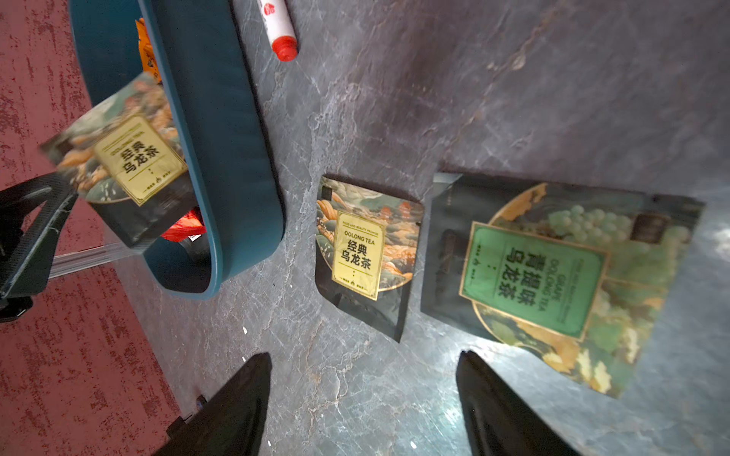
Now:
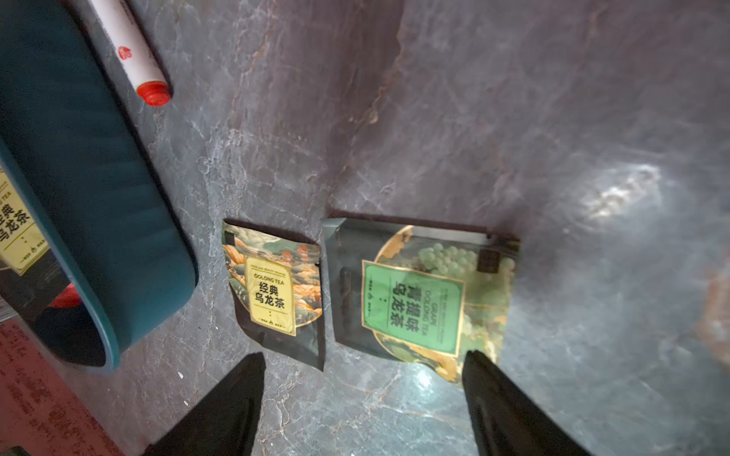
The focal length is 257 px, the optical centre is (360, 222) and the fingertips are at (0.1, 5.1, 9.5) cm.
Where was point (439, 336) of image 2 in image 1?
[562, 313]
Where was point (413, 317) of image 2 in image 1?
[529, 288]
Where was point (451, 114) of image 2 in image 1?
[626, 53]
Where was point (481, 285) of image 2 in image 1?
[632, 258]
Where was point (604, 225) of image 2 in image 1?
out of view
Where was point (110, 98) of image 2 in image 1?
[240, 57]
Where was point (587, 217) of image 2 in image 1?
out of view
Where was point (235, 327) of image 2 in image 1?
[311, 287]
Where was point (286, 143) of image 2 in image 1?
[408, 95]
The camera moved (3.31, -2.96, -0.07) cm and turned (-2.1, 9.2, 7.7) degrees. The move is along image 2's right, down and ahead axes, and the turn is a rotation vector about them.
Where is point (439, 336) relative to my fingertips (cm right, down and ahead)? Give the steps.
Same point in image 1: (562, 313)
Lens distortion: small
With the camera's turn undone = (562, 313) rotated by (2.1, -9.2, -7.7) degrees = (509, 272)
Parallax in x = 509 - 439 = 70 px
Pixels from centre = 509 - 360 = 149 px
Depth = (focal length × move right - pixels from centre × move ahead) / parallax = (257 × 3.31 - 149 × (-0.07)) / 70 = (850.67 - (-10.43)) / 70 = 861.1 / 70 = 12.3 cm
Right of the camera ≈ 3.8 cm
Down from the camera ≈ 5.1 cm
Offset = (right, down, depth) - fingertips = (3.8, 5.1, 12.3) - (0.1, 5.1, 9.5) = (3.7, 0.0, 2.8) cm
Between the fingers? no
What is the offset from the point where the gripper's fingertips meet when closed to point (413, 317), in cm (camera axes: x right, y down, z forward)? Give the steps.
Same point in image 1: (529, 288)
Lens distortion: small
With the camera's turn undone = (529, 288) rotated by (2.1, -9.2, -7.7) degrees = (480, 254)
Parallax in x = 480 - 413 = 67 px
Pixels from centre = 480 - 360 = 120 px
Depth = (focal length × move right - pixels from centre × move ahead) / parallax = (257 × 3.31 - 120 × (-0.07)) / 67 = (850.67 - (-8.4)) / 67 = 859.07 / 67 = 12.8 cm
Right of the camera ≈ 2.6 cm
Down from the camera ≈ 4.4 cm
Offset = (right, down, depth) - fingertips = (2.6, 4.4, 12.8) - (0.1, 5.1, 9.5) = (2.5, -0.7, 3.3) cm
Between the fingers? no
